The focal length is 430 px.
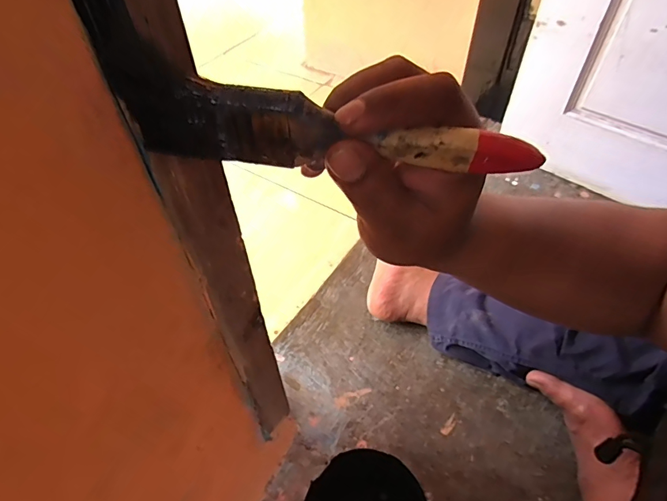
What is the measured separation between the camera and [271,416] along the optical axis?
1.500ft

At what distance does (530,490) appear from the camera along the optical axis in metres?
0.517

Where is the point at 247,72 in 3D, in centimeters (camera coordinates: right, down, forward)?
(-26.3, -53.9, 128.1)

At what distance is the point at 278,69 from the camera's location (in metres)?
1.234

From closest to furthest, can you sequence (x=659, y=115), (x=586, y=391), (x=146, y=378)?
(x=146, y=378) → (x=586, y=391) → (x=659, y=115)

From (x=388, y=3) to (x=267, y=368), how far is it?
0.957 m

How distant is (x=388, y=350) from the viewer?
0.640 meters

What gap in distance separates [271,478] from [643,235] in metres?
0.466

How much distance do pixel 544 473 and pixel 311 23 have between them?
108.8 cm

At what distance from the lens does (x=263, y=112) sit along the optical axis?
172 mm

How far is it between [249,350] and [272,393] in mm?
103

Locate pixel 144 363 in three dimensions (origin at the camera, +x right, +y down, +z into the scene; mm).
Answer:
(-107, 64, 236)

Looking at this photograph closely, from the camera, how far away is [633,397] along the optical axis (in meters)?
0.487

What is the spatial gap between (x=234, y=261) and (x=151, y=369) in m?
0.082

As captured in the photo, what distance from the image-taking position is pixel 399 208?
201 millimetres

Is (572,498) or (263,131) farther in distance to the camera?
(572,498)

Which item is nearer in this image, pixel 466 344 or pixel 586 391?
pixel 586 391

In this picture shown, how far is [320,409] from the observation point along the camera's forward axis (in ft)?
1.919

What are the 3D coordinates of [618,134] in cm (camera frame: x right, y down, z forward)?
(46.8, -19.1, 73.1)

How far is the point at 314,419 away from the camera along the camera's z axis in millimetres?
577

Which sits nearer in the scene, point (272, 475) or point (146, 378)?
point (146, 378)

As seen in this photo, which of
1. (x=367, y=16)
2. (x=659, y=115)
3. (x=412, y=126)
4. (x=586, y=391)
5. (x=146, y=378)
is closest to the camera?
(x=412, y=126)

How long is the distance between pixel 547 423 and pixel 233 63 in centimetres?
121.6
